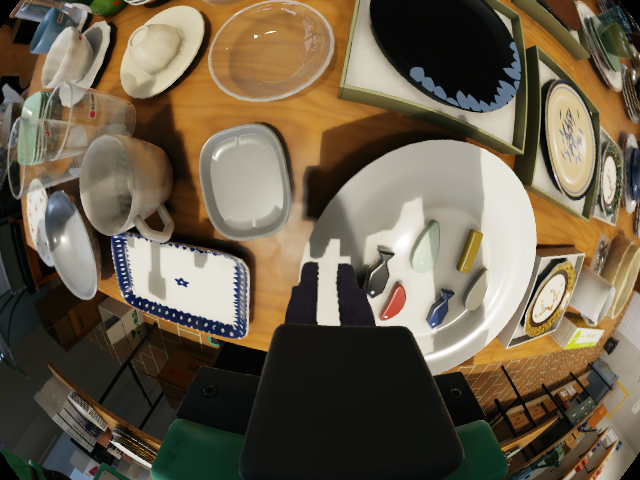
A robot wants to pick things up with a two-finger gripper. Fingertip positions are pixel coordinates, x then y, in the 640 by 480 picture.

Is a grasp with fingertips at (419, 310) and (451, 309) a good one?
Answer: Yes

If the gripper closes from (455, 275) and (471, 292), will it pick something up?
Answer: No

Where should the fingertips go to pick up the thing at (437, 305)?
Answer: [[422, 306], [452, 307]]

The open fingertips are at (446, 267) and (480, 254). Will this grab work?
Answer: Yes

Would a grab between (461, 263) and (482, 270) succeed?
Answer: No

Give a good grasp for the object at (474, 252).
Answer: [[454, 246], [479, 252]]

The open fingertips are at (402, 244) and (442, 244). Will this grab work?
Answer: Yes

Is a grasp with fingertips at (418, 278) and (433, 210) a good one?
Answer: Yes

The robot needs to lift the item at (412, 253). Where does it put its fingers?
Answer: [[400, 245], [444, 245]]

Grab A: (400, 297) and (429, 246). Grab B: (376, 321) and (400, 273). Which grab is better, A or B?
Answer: B

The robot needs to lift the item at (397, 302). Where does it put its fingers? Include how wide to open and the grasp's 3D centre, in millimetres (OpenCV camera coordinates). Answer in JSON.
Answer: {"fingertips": [[381, 322], [404, 273]], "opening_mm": 64, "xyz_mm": [76, 63, 231]}

